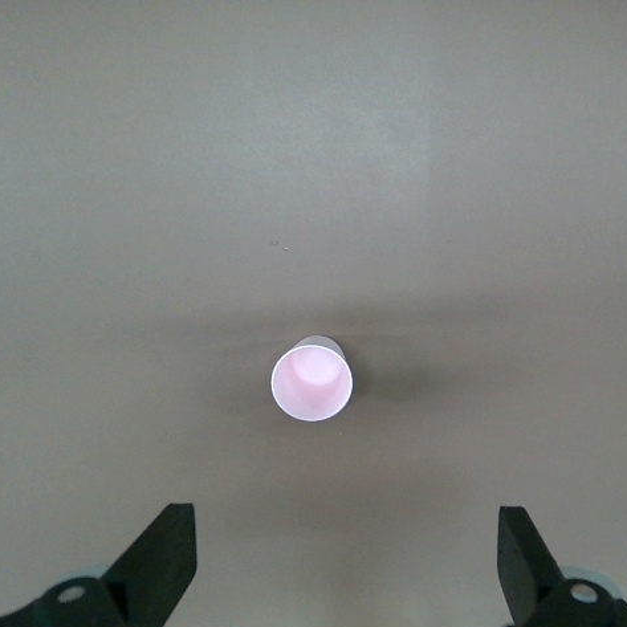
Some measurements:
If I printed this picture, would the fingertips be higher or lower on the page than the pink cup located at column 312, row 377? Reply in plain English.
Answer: In the picture, the fingertips appear lower than the pink cup located at column 312, row 377.
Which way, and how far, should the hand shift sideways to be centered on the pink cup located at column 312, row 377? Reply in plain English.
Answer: 0.067 meters to the left, more or less.
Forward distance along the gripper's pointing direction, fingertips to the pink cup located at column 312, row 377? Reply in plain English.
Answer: Estimated 0.400 meters.
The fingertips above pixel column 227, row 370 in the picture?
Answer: No.
